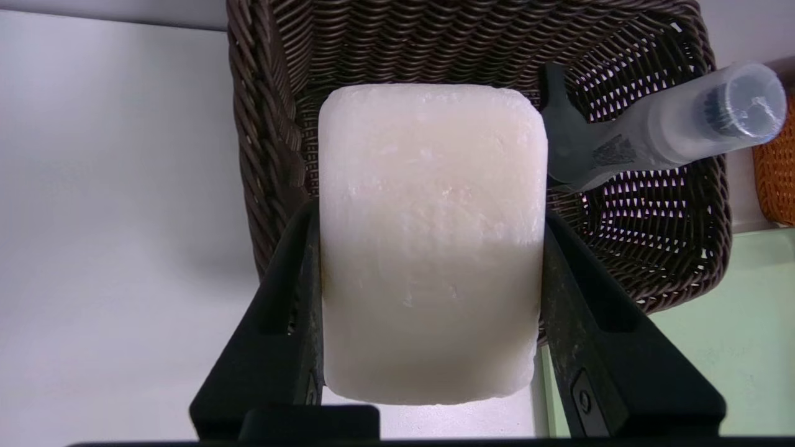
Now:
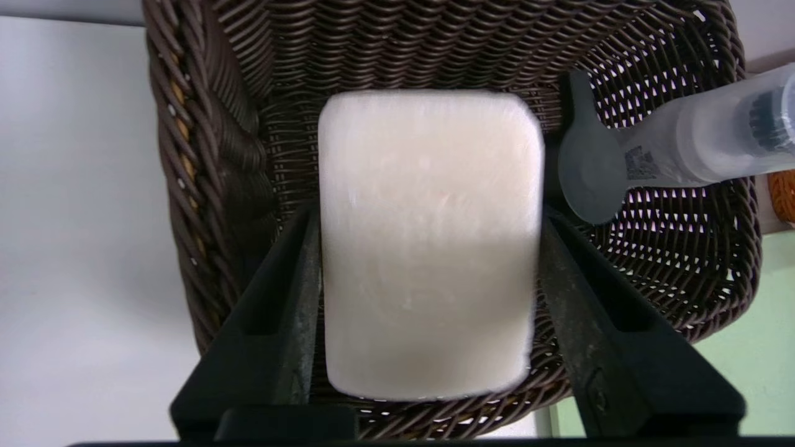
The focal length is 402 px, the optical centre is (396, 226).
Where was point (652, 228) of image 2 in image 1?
[638, 215]
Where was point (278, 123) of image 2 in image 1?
[311, 112]
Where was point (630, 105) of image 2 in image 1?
[618, 105]
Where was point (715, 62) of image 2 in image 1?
[691, 67]
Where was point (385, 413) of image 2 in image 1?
hidden
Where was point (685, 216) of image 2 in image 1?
[667, 203]
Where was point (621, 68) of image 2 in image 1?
[610, 73]
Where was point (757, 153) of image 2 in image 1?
[712, 136]
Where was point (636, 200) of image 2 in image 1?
[624, 190]
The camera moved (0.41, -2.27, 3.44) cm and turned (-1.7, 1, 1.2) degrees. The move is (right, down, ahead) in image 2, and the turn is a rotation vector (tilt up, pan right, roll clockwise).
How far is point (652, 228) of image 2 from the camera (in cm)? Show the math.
Same point in image 1: (638, 215)
Lens distortion: small
Without the rotation = (638, 215) rotated by (1.7, -1, -1.2) degrees = (628, 198)
Shift in y = 198 - 228 = -30 px
Pixels from centre = 198 - 226 = -28 px
Depth = (focal length · move down - pixels from centre · move ahead) / shift = (402 · (-2.27) - (-28) · 3.44) / (-30) = (-912.54 - (-96.32)) / (-30) = -816.22 / (-30) = 27.2 cm
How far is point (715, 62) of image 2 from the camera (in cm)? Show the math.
Same point in image 1: (691, 67)
Lens distortion: small
Without the rotation = (691, 67) rotated by (1.7, -1, -1.2) degrees = (680, 49)
Shift in x = 680 - 715 = -35 px
Pixels from centre = 680 - 396 = 284 px
Depth = (focal length · move right - pixels from centre · move ahead) / shift = (402 · 0.41 - 284 · 3.44) / (-35) = (164.82 - 976.96) / (-35) = -812.14 / (-35) = 23.2 cm
